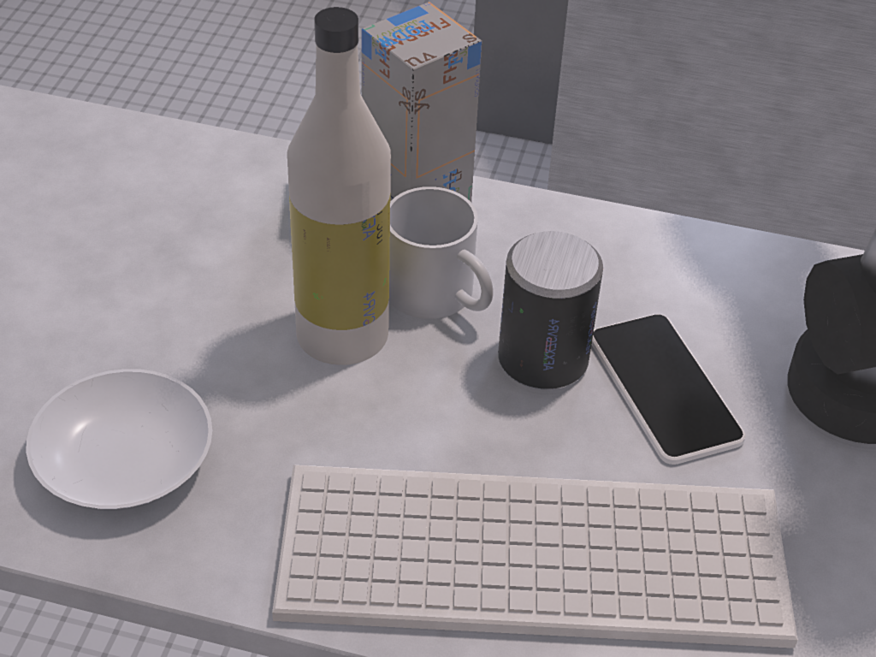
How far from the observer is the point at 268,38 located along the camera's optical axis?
10.274ft

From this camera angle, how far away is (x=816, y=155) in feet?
7.697

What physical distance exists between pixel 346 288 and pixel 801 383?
0.362m

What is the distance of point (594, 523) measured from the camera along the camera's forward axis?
1.045 meters

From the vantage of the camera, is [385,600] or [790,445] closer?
[385,600]

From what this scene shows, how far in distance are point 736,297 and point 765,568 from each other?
0.295m

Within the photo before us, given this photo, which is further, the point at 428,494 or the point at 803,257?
the point at 803,257

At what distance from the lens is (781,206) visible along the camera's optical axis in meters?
2.434

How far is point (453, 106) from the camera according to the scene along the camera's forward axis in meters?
1.177

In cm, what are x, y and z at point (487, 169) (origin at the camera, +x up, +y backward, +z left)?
(31.0, -283.9, -9.6)

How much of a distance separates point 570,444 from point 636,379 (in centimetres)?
8.4

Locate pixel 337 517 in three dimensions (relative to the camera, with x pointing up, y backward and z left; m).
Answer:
(-0.135, -1.041, 0.072)

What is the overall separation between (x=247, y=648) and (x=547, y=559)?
0.218 metres

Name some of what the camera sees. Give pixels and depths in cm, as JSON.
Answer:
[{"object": "can", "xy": [549, 309], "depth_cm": 109.0}, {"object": "phone", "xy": [666, 389], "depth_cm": 115.2}]

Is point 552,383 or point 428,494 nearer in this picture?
point 428,494

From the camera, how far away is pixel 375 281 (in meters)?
1.121

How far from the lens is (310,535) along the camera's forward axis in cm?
102.9

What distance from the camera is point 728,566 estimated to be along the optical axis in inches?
40.23
